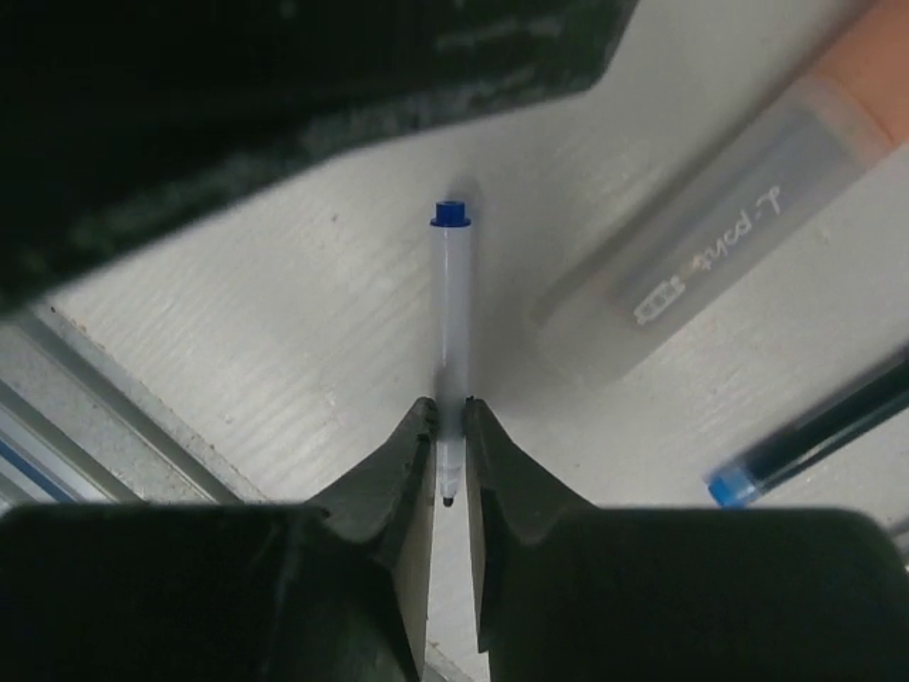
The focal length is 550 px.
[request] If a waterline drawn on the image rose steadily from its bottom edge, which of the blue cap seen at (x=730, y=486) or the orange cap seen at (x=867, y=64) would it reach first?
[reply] The blue cap.
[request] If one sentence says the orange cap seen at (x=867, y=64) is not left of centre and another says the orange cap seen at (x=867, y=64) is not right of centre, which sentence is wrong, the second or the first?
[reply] The second.
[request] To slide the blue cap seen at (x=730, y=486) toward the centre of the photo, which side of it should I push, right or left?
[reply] Right.
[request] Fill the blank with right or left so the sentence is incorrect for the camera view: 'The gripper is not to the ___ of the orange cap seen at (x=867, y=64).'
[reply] Left.
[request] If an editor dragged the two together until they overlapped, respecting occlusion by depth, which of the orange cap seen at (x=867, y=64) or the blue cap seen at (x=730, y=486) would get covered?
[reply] The blue cap.
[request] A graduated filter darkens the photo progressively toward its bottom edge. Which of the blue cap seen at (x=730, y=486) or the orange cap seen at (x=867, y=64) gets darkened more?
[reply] The blue cap.
